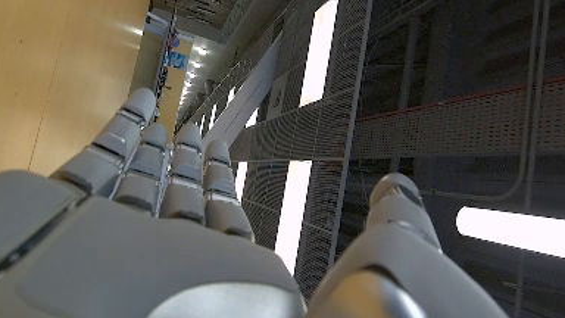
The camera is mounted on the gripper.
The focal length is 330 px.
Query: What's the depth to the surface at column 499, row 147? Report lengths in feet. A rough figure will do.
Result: 6 ft
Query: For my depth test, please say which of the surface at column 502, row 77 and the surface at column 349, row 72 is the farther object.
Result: the surface at column 349, row 72
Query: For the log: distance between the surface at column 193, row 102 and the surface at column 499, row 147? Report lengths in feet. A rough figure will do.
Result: 19 ft
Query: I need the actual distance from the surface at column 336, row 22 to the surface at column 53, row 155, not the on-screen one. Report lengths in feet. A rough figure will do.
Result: 11 ft
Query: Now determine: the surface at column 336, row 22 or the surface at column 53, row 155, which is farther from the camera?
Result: the surface at column 336, row 22
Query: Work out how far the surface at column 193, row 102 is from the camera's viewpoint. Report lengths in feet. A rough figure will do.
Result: 22 ft
